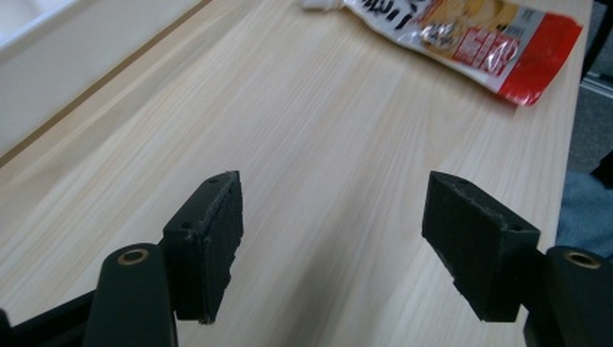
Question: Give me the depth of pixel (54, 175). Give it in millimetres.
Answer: The z-distance from the camera to pixel (54, 175) is 157mm.

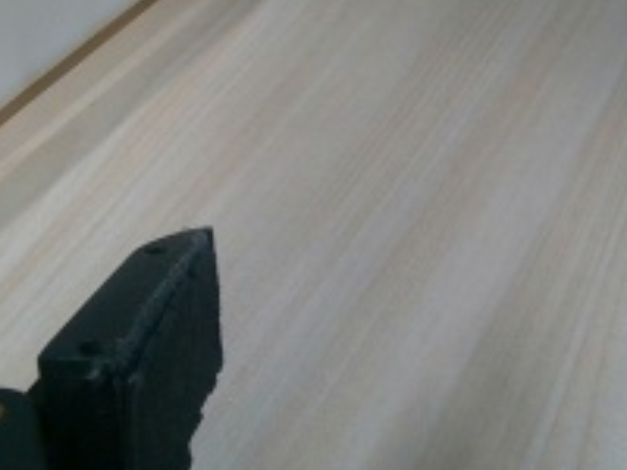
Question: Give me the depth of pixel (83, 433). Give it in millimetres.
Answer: The z-distance from the camera to pixel (83, 433) is 71mm.

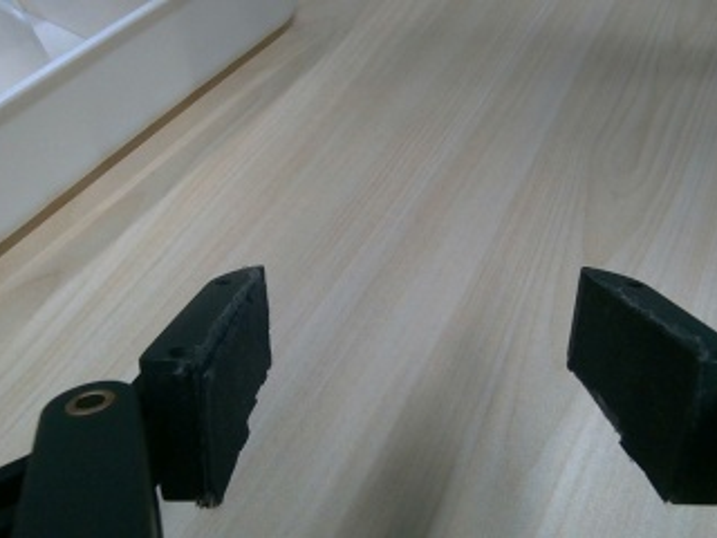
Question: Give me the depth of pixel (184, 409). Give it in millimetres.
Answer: The z-distance from the camera to pixel (184, 409) is 70mm.

